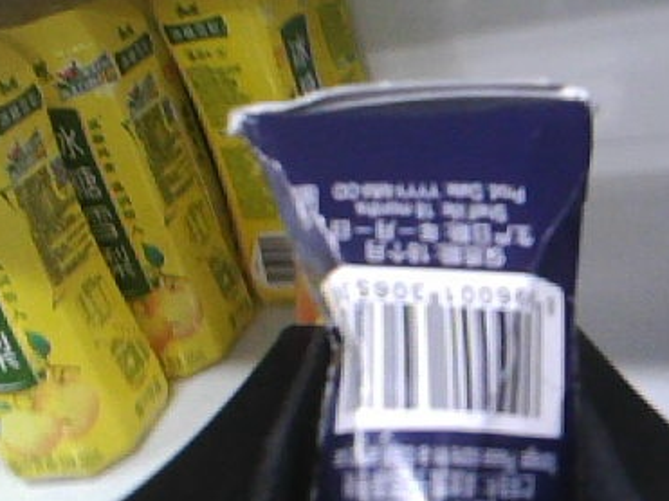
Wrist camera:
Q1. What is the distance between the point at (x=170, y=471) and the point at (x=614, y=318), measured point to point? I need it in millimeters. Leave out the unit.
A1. 317

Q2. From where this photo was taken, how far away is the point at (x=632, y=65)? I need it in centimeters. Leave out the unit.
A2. 44.6

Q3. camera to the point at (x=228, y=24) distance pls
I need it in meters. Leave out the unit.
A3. 0.386

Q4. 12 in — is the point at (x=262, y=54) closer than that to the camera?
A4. No.

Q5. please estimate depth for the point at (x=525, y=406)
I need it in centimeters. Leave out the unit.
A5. 8.4

